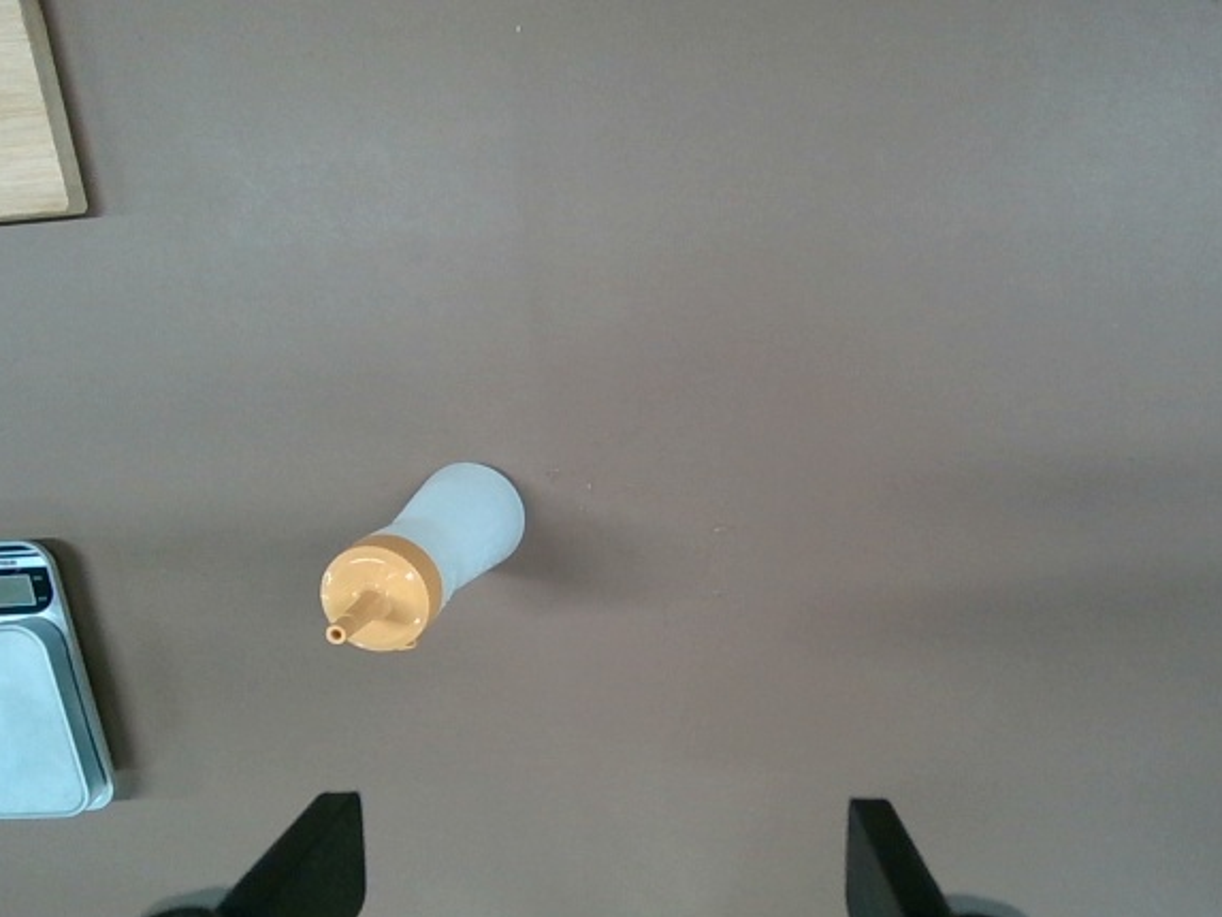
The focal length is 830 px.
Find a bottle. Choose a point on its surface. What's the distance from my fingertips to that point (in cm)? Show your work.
Where the fingertips would meet: pixel (612, 816), depth: about 16.4 cm
Bottle: pixel (459, 527), depth: about 45.0 cm
Ahead = object depth - fingertip depth = 45.0 - 16.4 = 28.6 cm
Right of the fingertips: about -10.2 cm
Down from the fingertips: about -5.3 cm
Total distance = sqrt(ahead^2 + right^2 + down^2) = sqrt(28.6^2 + (-10.2)^2 + (-5.3)^2) = 30.8 cm
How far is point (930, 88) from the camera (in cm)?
45.6
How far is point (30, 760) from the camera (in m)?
0.571
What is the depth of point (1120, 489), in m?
0.505
